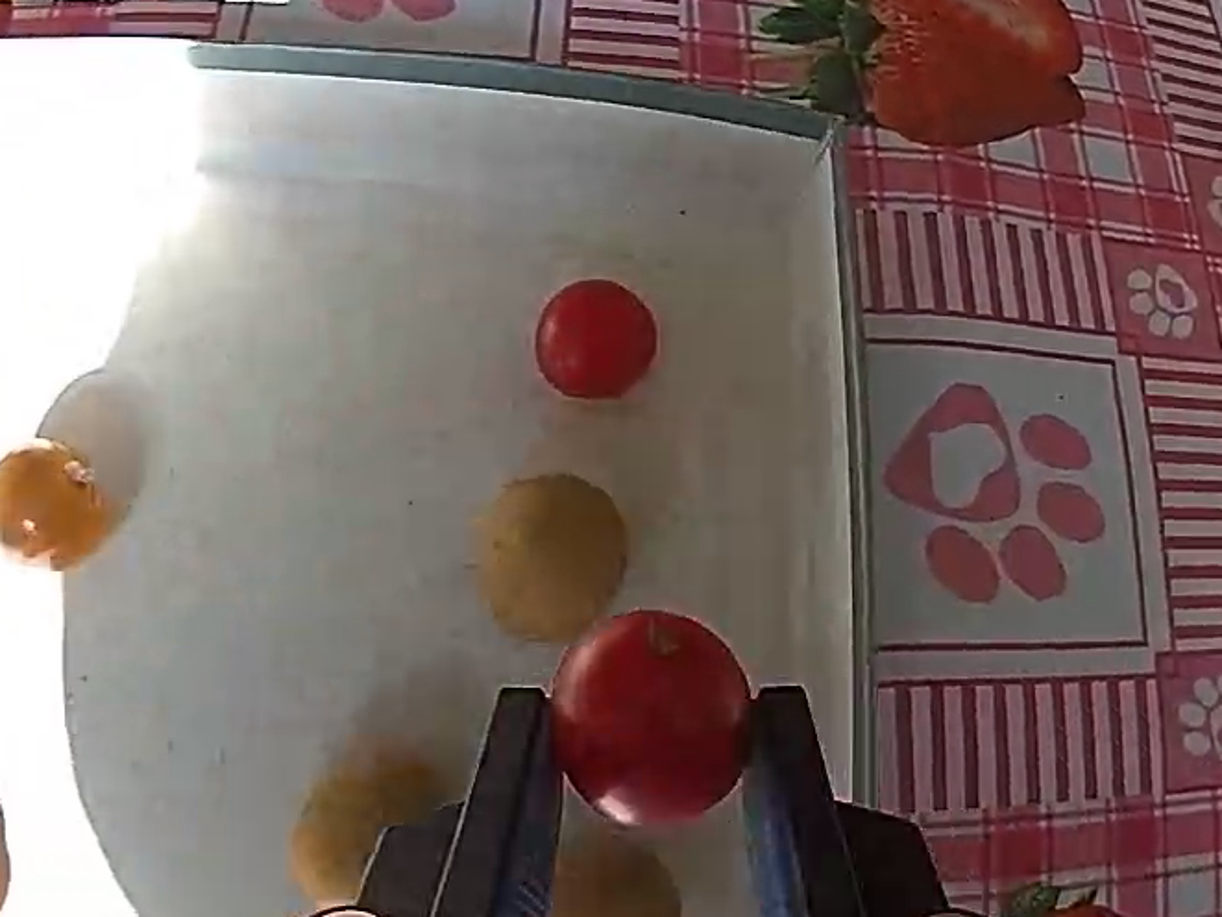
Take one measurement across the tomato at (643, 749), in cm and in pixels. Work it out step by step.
Actual span ≈ 2.3 cm
Endpoints: (632, 825), (664, 611)
Apparent span = √((664 - 632)² + (825 - 611)²) = 216 px
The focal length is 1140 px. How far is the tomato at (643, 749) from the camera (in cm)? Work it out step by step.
Distance from the camera = focal length × actual span / apparent span = 1140 × 2.3 / 216 = 12.1 cm
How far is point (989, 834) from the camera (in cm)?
19.7
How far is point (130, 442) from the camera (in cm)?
19.3
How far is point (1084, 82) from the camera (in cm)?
26.0
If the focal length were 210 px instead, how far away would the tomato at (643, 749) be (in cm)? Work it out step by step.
Distance from the camera = focal length × actual span / apparent span = 210 × 2.3 / 216 = 2.2 cm
